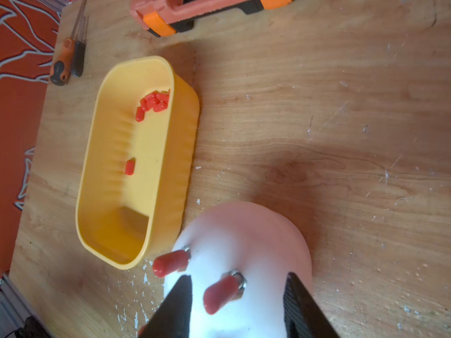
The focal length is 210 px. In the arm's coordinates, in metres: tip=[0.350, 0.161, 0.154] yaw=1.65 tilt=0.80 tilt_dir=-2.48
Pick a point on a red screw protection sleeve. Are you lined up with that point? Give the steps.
Red screw protection sleeve: at (221, 293)
Spot straight below the gripper: (275, 263)
Gap right in the picture ≈ -0.017 m
Gap up in the picture ≈ -0.009 m
Picture right, in the arm's axes = (cos(yaw), sin(yaw)) = (cos(1.65), sin(1.65)) = (-0.079, 0.997)
Picture up, in the arm's axes = (-sin(yaw), cos(yaw)) = (-0.997, -0.079)
Move = gap right · picture right + gap up · picture up = -0.017 · (-0.079, 0.997) + (-0.009) · (-0.997, -0.079) = (0.010, -0.016) m
Target = tip + move = (0.350, 0.161) + (0.010, -0.016) = (0.360, 0.145) m
Length of the move = √(0.010² + (-0.016)²) = 0.019 m
Lined up (within 0.02 m)? 0.019 < 0.02, so yes
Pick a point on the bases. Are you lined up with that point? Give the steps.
Bases: at (240, 280)
Spot straight below the gripper: (275, 263)
Gap right in the picture ≈ -0.016 m
Gap up in the picture ≈ -0.008 m
Picture right, in the arm's axes = (cos(yaw), sin(yaw)) = (cos(1.65), sin(1.65)) = (-0.079, 0.997)
Picture up, in the arm's axes = (-sin(yaw), cos(yaw)) = (-0.997, -0.079)
Move = gap right · picture right + gap up · picture up = -0.016 · (-0.079, 0.997) + (-0.008) · (-0.997, -0.079) = (0.009, -0.015) m
Target = tip + move = (0.350, 0.161) + (0.009, -0.015) = (0.359, 0.146) m
Length of the move = √(0.009² + (-0.015)²) = 0.017 m
Lined up (within 0.02 m)? 0.017 < 0.02, so yes
